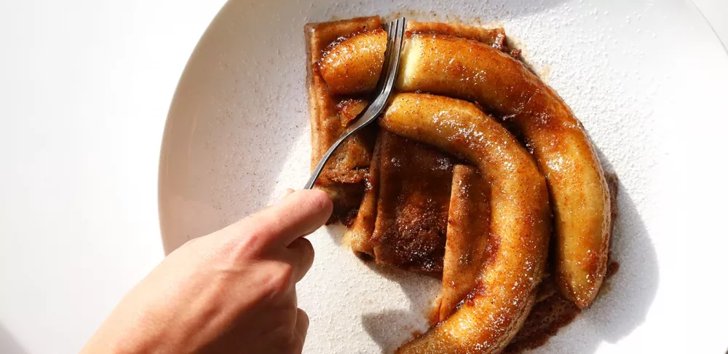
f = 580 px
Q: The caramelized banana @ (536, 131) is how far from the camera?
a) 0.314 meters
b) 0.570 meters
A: a)
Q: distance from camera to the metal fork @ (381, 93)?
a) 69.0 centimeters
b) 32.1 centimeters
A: b)
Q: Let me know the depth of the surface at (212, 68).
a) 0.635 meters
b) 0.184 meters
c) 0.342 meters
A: c)
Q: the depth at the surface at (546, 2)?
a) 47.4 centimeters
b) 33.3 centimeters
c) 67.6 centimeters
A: b)
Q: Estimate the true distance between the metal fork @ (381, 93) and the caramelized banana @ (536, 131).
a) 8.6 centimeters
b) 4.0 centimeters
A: a)
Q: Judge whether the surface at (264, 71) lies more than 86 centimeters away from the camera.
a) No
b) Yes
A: a)
